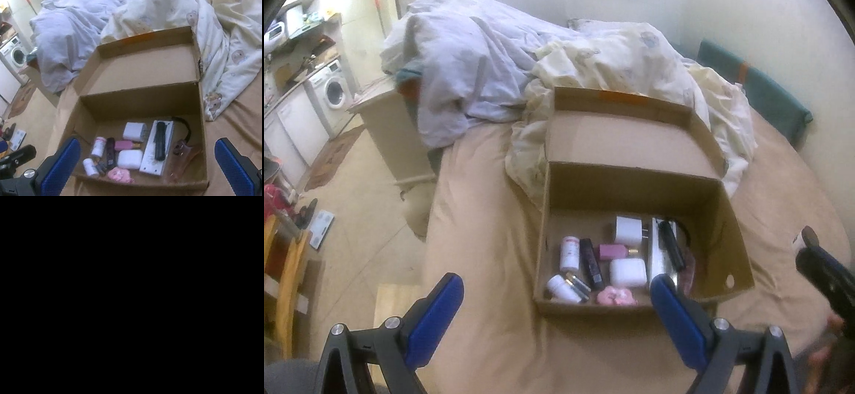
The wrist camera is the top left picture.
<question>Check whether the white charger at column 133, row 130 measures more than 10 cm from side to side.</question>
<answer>no</answer>
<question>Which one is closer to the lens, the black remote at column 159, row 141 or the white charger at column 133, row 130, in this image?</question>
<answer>The black remote sits closer.</answer>
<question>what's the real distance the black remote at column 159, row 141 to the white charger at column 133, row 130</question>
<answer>~2.9 in</answer>
